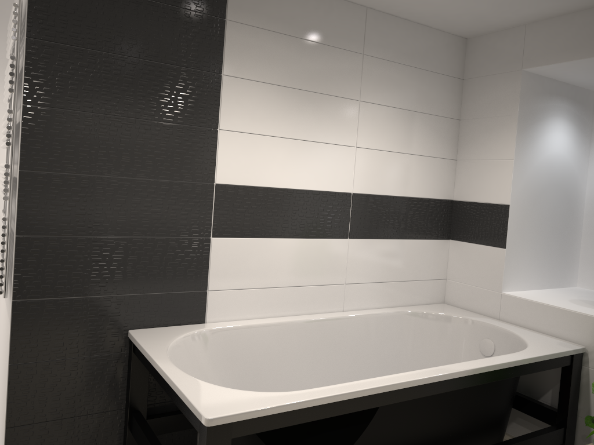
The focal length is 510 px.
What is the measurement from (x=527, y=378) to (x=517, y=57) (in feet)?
6.45

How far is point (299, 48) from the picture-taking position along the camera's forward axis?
286 centimetres

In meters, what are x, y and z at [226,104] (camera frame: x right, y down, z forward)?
(-0.36, -0.53, 2.65)

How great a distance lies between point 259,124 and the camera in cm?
276

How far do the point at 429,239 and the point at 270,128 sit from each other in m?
1.43

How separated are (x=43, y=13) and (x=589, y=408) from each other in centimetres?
331

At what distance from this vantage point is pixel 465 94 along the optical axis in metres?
3.55

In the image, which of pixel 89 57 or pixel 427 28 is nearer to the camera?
pixel 89 57

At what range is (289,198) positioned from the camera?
9.50 feet

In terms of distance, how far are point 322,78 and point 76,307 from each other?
5.81 feet

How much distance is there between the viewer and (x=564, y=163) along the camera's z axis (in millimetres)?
3495

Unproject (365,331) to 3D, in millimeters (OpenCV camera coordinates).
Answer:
(415, 769, 3130)

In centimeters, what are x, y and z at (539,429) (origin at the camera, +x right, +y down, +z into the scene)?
(141, 130, 299)

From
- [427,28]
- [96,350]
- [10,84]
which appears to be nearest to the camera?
[10,84]

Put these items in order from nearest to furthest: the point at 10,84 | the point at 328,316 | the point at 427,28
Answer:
1. the point at 10,84
2. the point at 328,316
3. the point at 427,28

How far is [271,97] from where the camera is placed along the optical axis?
2790mm

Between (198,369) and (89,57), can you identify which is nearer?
(89,57)

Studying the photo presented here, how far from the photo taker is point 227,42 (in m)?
2.63

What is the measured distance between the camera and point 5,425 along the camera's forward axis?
223cm

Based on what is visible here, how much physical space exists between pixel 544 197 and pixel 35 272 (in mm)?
3037

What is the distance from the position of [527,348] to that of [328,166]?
1.44 m

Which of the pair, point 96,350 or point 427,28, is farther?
point 427,28

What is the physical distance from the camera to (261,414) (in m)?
1.72
